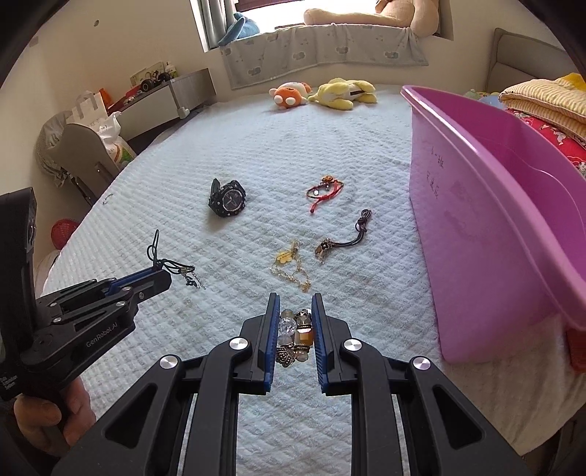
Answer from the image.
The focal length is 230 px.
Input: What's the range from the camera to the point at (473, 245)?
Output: 12.9cm.
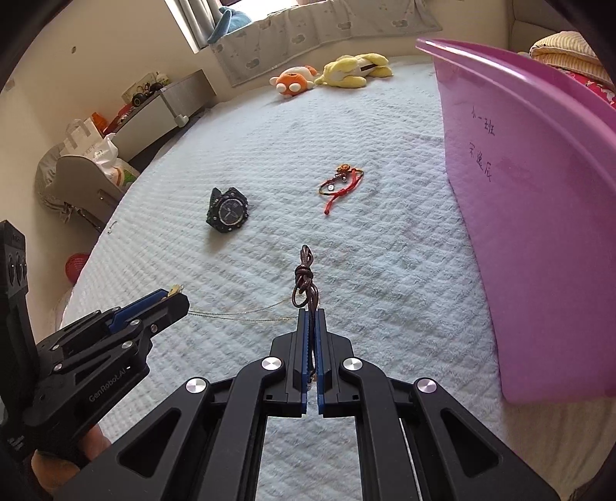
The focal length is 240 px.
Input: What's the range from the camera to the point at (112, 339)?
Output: 9.3cm.
